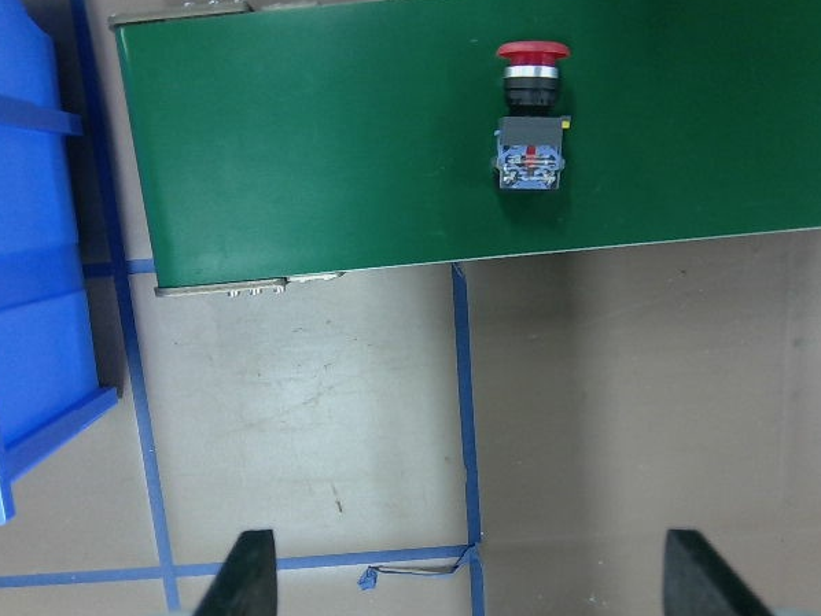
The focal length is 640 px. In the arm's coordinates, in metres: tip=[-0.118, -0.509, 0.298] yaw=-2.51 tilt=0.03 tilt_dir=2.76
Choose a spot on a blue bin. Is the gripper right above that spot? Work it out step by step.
Blue bin: at (43, 394)
Where the gripper would land: (439, 334)
Offset right in the picture ≈ -0.246 m
Offset up in the picture ≈ -0.018 m
Picture right, in the arm's axes = (cos(yaw), sin(yaw)) = (cos(-2.51), sin(-2.51)) = (-0.807, -0.590)
Picture up, in the arm's axes = (-sin(yaw), cos(yaw)) = (0.590, -0.807)
Move = offset right × picture right + offset up × picture up = -0.246 × (-0.807, -0.590) + (-0.018) × (0.590, -0.807) = (0.188, 0.160) m
Target = tip + move = (-0.118, -0.509) + (0.188, 0.160) = (0.070, -0.349) m
Distance to move = √(0.188² + 0.160²) = 0.247 m
Lined up (within 0.02 m)? 0.247 ≥ 0.02, so no
